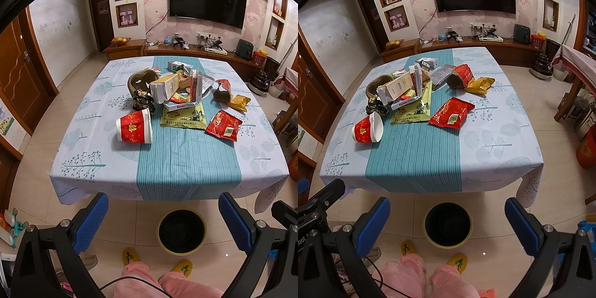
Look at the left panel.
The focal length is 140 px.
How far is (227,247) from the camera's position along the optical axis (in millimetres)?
620

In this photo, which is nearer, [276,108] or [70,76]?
[276,108]

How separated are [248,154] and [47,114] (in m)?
2.140

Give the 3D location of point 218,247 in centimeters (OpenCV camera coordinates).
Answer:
(41.6, 60.8, 63.2)

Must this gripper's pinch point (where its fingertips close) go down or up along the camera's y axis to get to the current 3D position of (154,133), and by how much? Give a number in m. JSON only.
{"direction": "up", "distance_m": 0.077}

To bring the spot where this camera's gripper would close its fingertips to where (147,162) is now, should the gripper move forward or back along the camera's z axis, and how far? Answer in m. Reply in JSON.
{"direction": "forward", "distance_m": 0.164}

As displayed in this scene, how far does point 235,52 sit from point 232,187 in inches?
88.87

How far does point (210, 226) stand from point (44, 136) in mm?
1810

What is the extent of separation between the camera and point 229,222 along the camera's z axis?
0.258ft

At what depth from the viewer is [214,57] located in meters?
1.392

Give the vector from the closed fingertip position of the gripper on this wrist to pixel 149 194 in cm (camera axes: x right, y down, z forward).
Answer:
(-1.3, 6.3, 18.4)

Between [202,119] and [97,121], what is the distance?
0.921 ft

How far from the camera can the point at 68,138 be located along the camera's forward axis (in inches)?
13.91

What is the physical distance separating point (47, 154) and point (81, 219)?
147.6 centimetres

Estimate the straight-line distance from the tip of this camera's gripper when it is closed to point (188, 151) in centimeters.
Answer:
18.8

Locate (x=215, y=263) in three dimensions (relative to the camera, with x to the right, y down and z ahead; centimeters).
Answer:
(38.9, 70.1, 57.7)

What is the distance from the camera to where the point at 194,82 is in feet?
0.988

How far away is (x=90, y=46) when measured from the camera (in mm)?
2406

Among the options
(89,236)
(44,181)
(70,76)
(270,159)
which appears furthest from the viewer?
(70,76)

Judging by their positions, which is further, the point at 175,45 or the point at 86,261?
the point at 175,45

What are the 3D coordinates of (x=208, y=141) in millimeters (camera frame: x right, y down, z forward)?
(138, -19, 308)

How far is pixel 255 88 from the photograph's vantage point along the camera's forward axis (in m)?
1.372

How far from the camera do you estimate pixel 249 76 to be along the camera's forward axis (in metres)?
1.492

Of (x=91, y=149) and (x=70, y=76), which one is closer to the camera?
(x=91, y=149)

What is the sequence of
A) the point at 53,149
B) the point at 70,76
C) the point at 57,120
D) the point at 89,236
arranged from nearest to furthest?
the point at 89,236
the point at 53,149
the point at 57,120
the point at 70,76

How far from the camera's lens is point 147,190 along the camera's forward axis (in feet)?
0.964

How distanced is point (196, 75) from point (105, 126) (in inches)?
10.38
